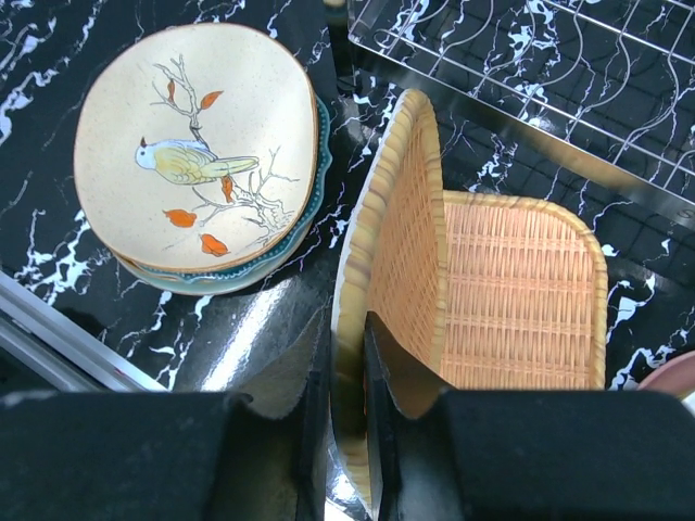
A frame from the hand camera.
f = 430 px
Check whether the distance from the camera to the point at <620, 26> exceeds 260 millimetres.
Options: Yes | No
Yes
Please determine whether the point at <40, 364> is closer to the camera than the point at <532, 455>.
Options: No | Yes
No
What's the distance to the point at <210, 231> from the camera position?
Options: 145 millimetres | 96 millimetres | 218 millimetres | 330 millimetres
330 millimetres
